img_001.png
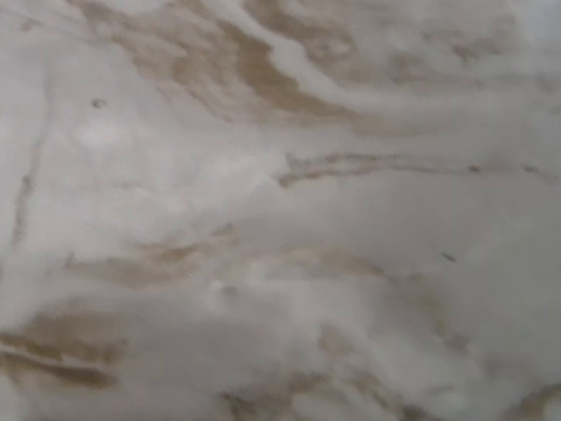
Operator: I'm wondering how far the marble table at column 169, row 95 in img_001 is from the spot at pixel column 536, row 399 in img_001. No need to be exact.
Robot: Straight line: 9cm.
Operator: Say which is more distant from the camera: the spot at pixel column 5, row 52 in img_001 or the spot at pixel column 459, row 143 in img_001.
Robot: I think the spot at pixel column 459, row 143 in img_001.
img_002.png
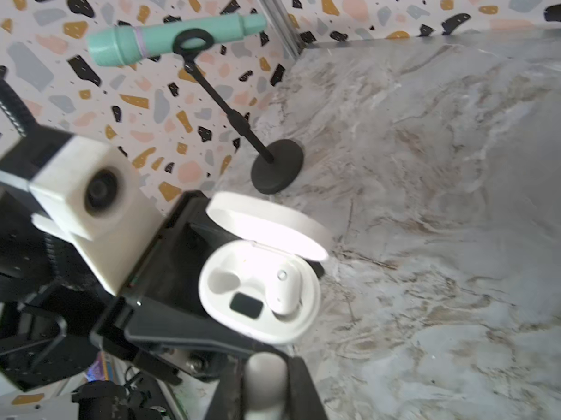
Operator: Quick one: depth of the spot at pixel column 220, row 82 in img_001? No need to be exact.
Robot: Maybe 11cm.
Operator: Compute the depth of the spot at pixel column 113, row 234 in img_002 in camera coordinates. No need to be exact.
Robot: About 16cm from the camera.
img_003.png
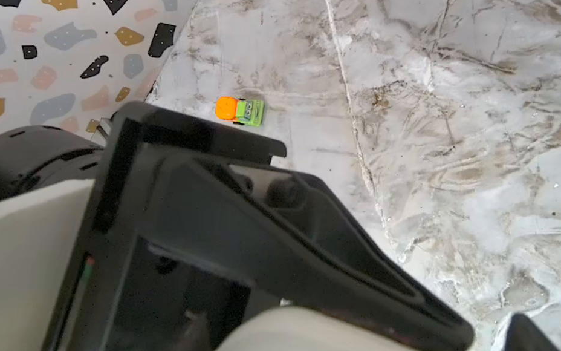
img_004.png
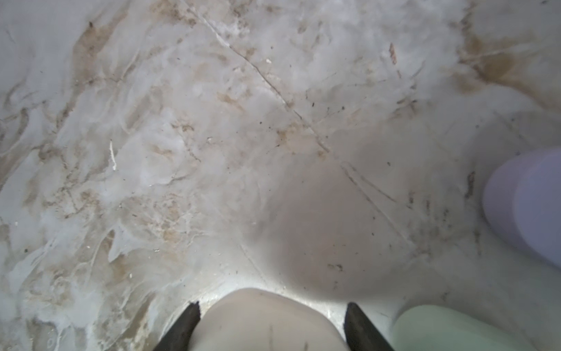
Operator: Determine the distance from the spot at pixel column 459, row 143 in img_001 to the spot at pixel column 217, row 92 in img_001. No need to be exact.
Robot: approx 5cm
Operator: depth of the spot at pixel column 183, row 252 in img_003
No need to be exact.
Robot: Its depth is about 11cm.
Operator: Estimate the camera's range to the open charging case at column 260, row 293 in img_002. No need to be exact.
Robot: Its depth is about 14cm.
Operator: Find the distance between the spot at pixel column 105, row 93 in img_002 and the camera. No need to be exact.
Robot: Depth: 57cm.
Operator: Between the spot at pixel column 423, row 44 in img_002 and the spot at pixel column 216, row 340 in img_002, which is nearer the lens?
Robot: Should be the spot at pixel column 216, row 340 in img_002.
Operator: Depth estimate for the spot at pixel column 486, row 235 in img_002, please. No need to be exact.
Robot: Its depth is about 37cm.
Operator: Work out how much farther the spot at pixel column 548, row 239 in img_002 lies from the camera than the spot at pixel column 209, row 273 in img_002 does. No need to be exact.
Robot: Around 19cm, I think.
